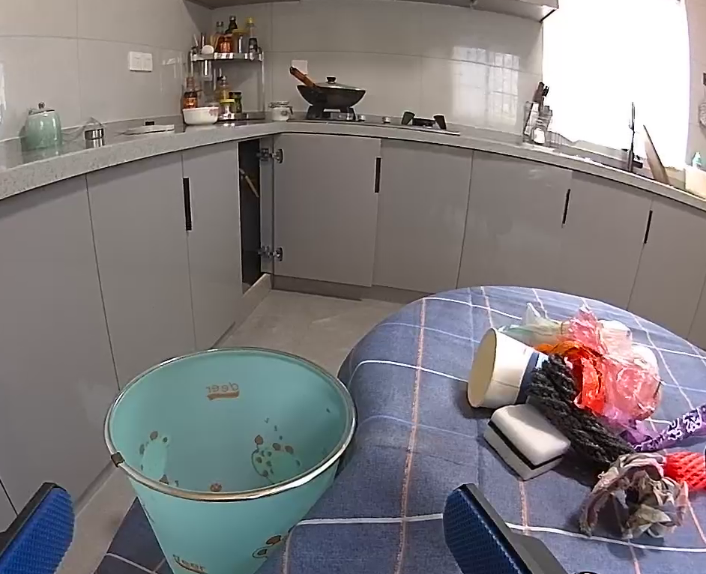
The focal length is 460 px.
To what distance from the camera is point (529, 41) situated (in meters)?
2.091

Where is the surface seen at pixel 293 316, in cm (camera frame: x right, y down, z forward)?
(-25.2, 12.5, 194.8)

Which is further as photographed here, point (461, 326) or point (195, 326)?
point (195, 326)

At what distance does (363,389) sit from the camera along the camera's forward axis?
413 millimetres

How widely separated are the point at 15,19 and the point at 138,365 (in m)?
1.184

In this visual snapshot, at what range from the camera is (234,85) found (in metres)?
2.365

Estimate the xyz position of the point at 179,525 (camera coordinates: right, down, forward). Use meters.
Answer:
(-0.134, 0.190, 0.315)

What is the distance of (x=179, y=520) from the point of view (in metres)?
0.311

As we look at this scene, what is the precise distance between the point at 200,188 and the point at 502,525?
1.311 meters

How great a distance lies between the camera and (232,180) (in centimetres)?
150.1

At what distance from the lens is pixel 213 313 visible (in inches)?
57.93

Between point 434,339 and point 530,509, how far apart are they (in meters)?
0.251

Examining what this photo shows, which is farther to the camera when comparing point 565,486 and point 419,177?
point 419,177

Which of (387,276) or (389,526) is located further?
(387,276)

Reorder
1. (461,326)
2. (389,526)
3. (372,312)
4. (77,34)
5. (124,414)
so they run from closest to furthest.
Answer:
(389,526) < (124,414) < (461,326) < (77,34) < (372,312)

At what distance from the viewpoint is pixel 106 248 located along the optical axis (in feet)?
2.818

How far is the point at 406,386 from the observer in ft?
1.358

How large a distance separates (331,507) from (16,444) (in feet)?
2.171

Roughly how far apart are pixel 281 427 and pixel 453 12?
2365mm

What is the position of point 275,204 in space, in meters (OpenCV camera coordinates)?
(-0.334, -0.369, 2.026)

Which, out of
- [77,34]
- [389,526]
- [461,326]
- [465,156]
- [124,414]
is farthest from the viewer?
[465,156]

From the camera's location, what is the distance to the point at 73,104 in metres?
1.356

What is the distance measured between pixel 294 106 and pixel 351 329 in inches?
48.03
